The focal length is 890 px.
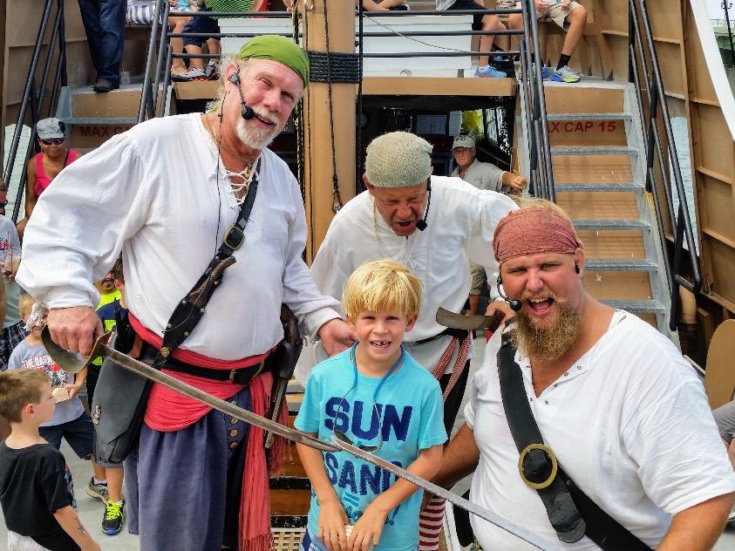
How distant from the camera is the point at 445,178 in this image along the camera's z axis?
351cm

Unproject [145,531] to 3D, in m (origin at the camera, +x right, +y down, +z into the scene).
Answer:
(-0.63, 0.72, 2.52)

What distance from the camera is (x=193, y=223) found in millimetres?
2419

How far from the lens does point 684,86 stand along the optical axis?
7090mm

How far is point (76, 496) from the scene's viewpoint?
4.94 meters

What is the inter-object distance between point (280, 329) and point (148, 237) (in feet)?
1.62

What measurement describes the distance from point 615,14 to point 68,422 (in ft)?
22.3

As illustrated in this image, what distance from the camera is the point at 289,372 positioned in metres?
2.76

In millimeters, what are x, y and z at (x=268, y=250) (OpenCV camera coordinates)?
(-287, -72, 2574)

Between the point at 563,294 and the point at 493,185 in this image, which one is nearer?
the point at 563,294

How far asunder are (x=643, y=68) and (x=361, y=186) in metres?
3.18

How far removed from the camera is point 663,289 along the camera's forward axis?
6.89 metres

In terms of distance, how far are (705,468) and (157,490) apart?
1.44m

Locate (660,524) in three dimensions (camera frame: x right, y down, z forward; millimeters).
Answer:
(685, 582, 2067)

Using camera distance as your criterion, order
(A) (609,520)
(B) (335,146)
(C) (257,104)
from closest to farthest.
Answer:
(A) (609,520) < (C) (257,104) < (B) (335,146)

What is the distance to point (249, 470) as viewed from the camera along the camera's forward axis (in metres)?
2.66

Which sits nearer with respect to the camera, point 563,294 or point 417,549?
point 563,294

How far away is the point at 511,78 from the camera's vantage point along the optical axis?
820 cm

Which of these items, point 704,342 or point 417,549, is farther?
point 704,342

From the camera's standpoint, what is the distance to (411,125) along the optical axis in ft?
40.4

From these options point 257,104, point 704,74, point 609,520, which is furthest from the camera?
point 704,74

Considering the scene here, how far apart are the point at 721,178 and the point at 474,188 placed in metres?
3.74

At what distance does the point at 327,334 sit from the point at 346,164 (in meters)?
1.63
